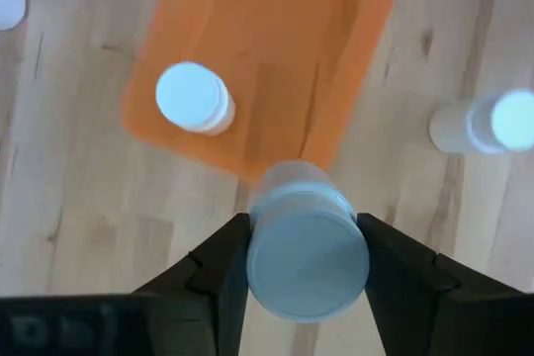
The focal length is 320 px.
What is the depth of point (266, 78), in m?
0.255
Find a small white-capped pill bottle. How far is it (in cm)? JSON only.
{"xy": [307, 254], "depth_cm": 9.2}
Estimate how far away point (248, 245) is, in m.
0.093
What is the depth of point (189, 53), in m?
0.250
